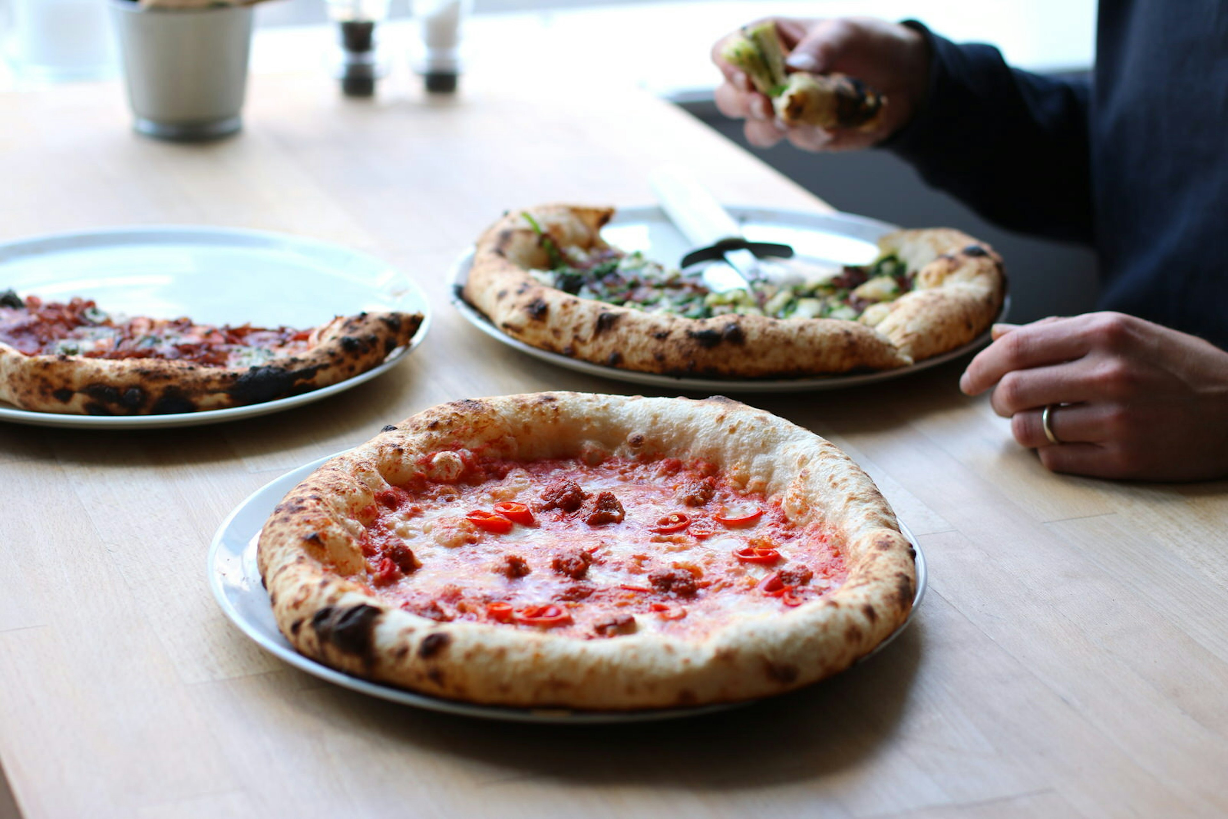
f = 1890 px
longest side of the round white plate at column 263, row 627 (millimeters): 287
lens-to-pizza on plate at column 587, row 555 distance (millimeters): 825
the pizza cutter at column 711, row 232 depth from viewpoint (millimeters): 1203
